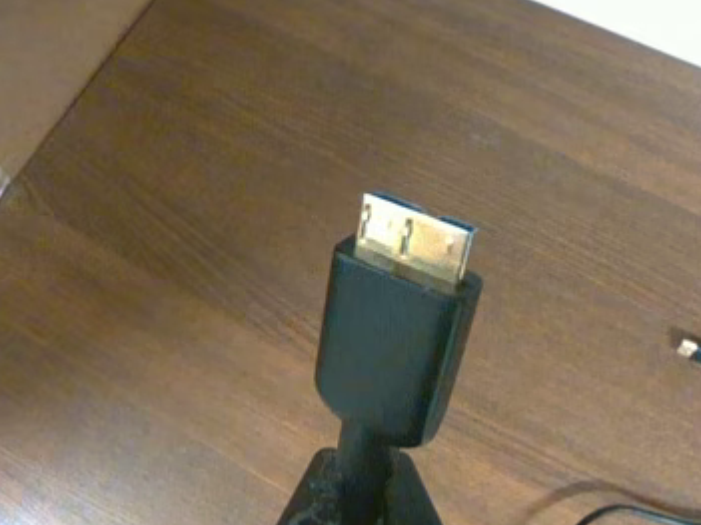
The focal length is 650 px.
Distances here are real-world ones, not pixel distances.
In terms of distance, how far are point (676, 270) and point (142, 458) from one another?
47.6 centimetres

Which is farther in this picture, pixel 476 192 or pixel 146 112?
pixel 146 112

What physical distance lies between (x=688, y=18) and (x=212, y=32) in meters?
0.459

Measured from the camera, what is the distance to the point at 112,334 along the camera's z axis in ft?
1.877

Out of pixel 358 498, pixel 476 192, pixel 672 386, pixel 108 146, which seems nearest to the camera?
pixel 358 498

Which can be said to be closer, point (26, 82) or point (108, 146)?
point (26, 82)

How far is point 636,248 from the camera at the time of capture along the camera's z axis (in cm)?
55.7

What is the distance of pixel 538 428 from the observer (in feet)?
1.692

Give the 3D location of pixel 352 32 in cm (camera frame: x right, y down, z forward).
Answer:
(0.2, -23.3, 65.5)

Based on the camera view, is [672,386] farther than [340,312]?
Yes

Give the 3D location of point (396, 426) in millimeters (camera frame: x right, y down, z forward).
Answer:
(6, 21, 84)

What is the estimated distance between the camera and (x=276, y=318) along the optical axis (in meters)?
0.564

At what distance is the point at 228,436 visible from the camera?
535mm

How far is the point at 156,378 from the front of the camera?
1.824 feet

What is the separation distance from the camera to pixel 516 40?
2.089ft

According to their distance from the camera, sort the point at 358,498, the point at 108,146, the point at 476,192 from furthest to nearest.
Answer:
the point at 108,146, the point at 476,192, the point at 358,498

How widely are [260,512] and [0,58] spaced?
0.434 meters

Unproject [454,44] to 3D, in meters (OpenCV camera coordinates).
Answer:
(0.104, -0.217, 0.641)

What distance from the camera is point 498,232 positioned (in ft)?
1.880

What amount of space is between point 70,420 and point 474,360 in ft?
1.119

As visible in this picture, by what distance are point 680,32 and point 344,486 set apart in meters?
0.646

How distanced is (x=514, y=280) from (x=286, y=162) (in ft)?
0.774

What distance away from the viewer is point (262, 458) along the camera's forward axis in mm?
528
